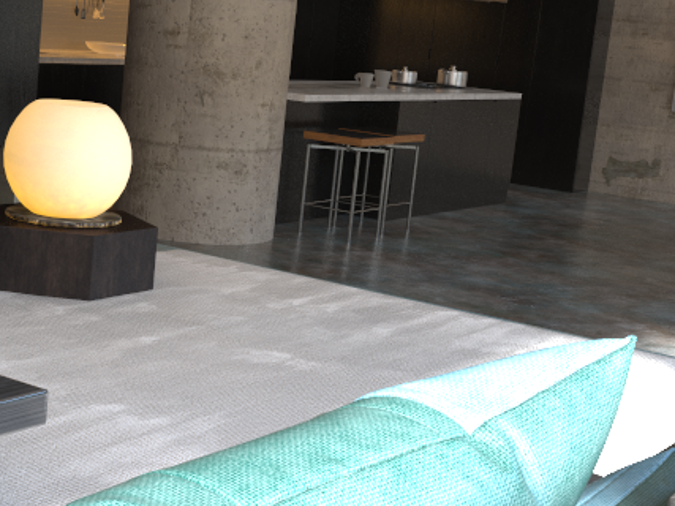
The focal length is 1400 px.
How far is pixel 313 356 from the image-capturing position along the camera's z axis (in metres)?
4.33

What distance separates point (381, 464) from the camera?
0.91m

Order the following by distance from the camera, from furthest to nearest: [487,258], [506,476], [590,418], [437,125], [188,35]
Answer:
[437,125]
[487,258]
[188,35]
[590,418]
[506,476]

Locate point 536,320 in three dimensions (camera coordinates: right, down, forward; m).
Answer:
(1.04, 0.36, 7.60)

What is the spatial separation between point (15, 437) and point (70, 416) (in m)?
0.23

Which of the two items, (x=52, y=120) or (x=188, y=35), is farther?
(x=188, y=35)

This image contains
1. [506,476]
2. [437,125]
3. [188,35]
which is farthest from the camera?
[437,125]

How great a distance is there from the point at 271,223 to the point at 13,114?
246 cm

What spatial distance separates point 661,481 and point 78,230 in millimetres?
3470

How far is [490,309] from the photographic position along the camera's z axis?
25.5ft

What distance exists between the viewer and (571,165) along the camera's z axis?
13730mm

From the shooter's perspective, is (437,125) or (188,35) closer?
(188,35)

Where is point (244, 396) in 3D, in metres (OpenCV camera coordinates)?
(-0.25, 0.39, 3.82)

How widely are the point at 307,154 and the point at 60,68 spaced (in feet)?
9.02

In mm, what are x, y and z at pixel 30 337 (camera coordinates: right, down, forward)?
(-928, 257, 4180)

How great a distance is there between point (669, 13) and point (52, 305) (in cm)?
1007

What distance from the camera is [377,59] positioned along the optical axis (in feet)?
48.1

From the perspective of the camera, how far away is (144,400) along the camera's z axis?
144 inches

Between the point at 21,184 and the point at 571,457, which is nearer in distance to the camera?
the point at 571,457

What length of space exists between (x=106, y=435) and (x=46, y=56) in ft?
27.5

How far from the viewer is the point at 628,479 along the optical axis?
61.1 inches

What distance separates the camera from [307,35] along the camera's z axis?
1437 centimetres

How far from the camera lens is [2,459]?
3079 mm
